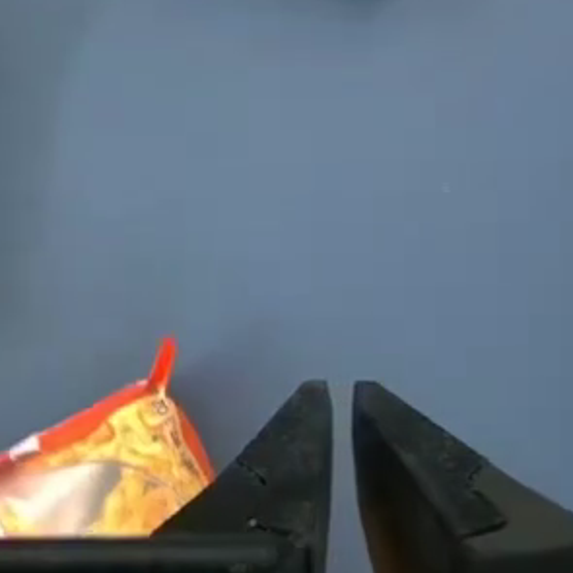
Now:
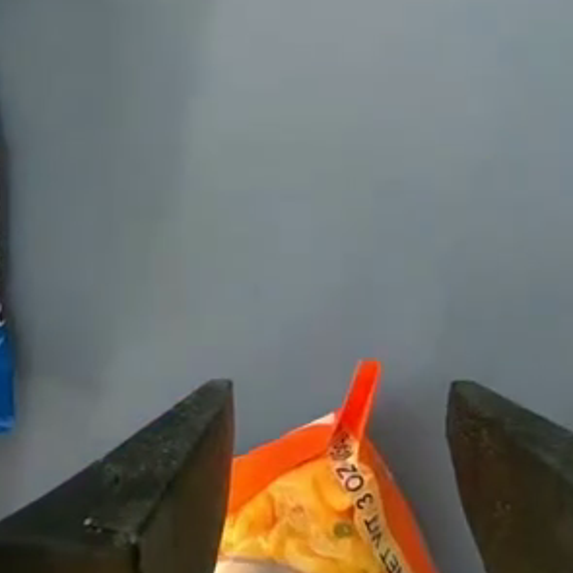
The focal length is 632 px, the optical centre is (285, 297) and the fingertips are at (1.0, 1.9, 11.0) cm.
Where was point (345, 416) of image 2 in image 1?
[155, 374]
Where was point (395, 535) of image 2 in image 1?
[187, 442]
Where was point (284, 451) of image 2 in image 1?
[116, 399]
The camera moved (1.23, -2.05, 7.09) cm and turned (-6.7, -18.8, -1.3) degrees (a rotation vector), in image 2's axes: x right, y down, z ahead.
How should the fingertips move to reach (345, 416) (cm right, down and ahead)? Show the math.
Match in image 1: (155, 374)
Lens distortion: small
Without the rotation = (155, 374) rotated by (6.7, 18.8, 1.3) degrees = (364, 298)
Disparity in y = 298 - 416 = -118 px
Pixels from centre = 298 - 297 = 1 px
Depth = (focal length × move down - pixels from centre × move ahead) / disparity = (632 × (-2.05) - 1 × 7.09) / (-118) = (-1295.6 - 7.09) / (-118) = -1302.69 / (-118) = 11.0 cm
Right of the camera = (x - centre x) × depth / focal length = (345 - 285) × 11.0 / 632 = 1.0 cm
Down from the camera = (y - centre y) × depth / focal length = (416 - 297) × 11.0 / 632 = 2.1 cm
From the fingertips = (right, down, depth) - fingertips = (1.0, 2.1, 11.0) - (1.0, 1.9, 11.0) = (0.0, 0.2, 0.0) cm
Would closing now pinch that exact spot? yes
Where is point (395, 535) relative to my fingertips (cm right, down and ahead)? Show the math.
Match in image 1: (187, 442)
Lens distortion: small
Without the rotation = (187, 442) rotated by (6.7, 18.8, 1.3) degrees = (394, 366)
Disparity in y = 366 - 535 = -169 px
Pixels from centre = 366 - 297 = 69 px
Depth = (focal length × move down - pixels from centre × move ahead) / disparity = (632 × (-2.05) - 69 × 7.09) / (-169) = (-1295.6 - 489.21) / (-169) = -1784.81 / (-169) = 10.6 cm
Right of the camera = (x - centre x) × depth / focal length = (395 - 285) × 10.6 / 632 = 1.8 cm
Down from the camera = (y - centre y) × depth / focal length = (535 - 297) × 10.6 / 632 = 4.0 cm
From the fingertips = (right, down, depth) - fingertips = (1.8, 4.0, 10.6) - (1.0, 1.9, 11.0) = (0.8, 2.1, -0.4) cm
Would closing now pinch that exact spot? no
